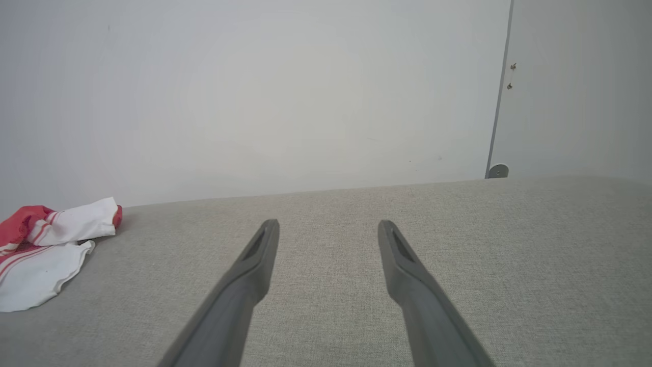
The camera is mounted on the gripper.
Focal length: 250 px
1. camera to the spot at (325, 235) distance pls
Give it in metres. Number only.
0.311
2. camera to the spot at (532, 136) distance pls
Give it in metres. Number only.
0.528
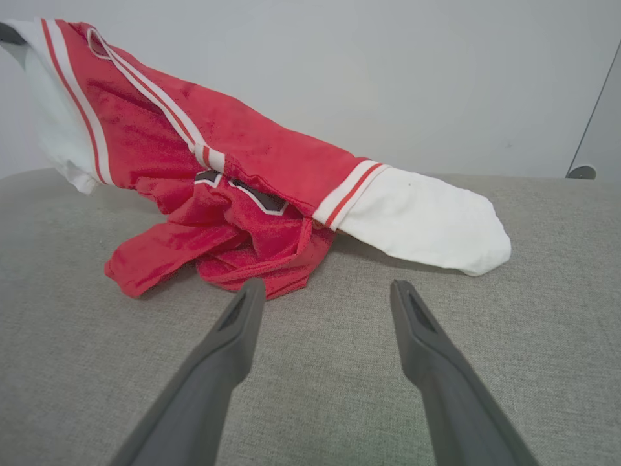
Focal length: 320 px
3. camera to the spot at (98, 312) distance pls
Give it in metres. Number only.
0.235
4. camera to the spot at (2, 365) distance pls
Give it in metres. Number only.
0.213
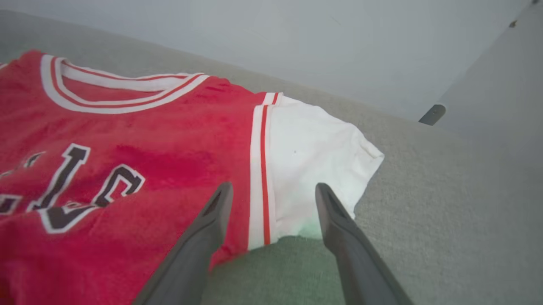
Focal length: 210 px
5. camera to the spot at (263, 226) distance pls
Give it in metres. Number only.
0.139
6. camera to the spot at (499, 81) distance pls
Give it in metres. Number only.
0.364
